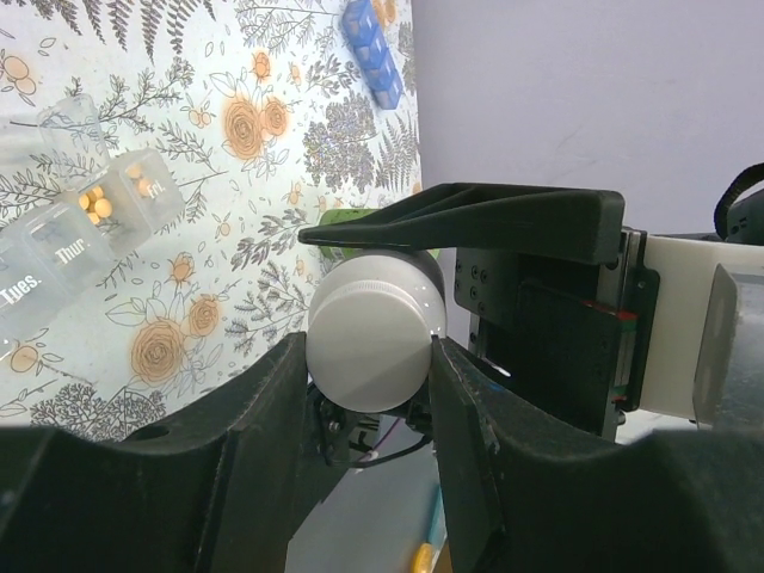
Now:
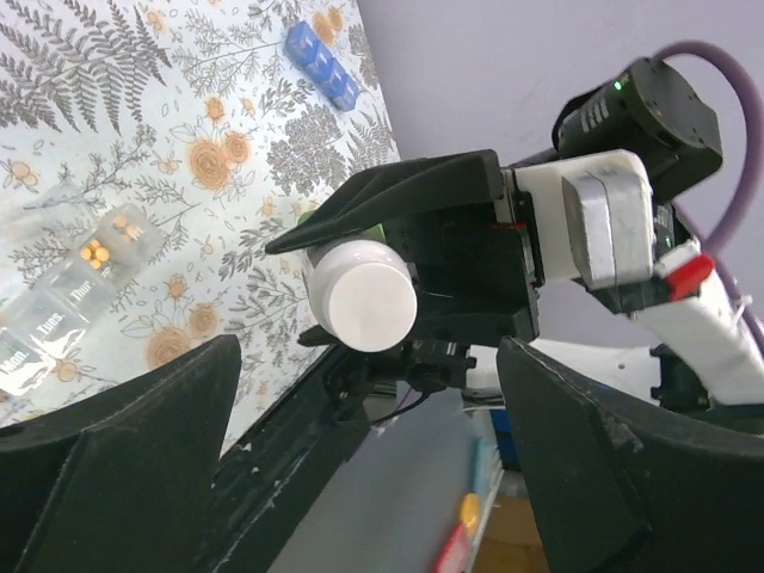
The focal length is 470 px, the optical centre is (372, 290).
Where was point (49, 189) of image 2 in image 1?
[50, 105]
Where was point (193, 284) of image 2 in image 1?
[201, 269]
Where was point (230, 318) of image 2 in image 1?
[234, 317]
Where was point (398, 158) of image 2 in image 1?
[420, 173]
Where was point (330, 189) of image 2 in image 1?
[356, 190]
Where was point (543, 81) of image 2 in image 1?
[588, 125]
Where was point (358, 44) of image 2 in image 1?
[405, 43]
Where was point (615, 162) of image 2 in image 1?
out of view
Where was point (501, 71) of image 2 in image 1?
[547, 105]
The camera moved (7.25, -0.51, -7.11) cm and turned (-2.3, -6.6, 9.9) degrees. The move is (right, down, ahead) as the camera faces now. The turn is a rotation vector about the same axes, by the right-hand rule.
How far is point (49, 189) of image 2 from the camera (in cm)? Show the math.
In image 1: (50, 105)
Lens distortion: small
Corrected for the turn = (50, 105) rotated by (2.3, 6.6, -9.9) degrees = (94, 148)
Parallax in x = 94 - 49 = 45 px
Pixels from centre = 94 - 372 = -278 px
Depth = (focal length * move right - pixels from centre * move ahead) / parallax = (470 * 7.25 - (-278) * (-7.11)) / 45 = (3407.5 - 1976.58) / 45 = 1430.92 / 45 = 31.8 cm
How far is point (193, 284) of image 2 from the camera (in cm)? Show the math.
In image 1: (201, 269)
Lens distortion: small
Corrected for the turn = (201, 269) rotated by (2.3, 6.6, -9.9) degrees = (257, 275)
Parallax in x = 257 - 193 = 64 px
Pixels from centre = 257 - 372 = -115 px
Depth = (focal length * move right - pixels from centre * move ahead) / parallax = (470 * 7.25 - (-115) * (-7.11)) / 64 = (3407.5 - 817.65) / 64 = 2589.85 / 64 = 40.5 cm
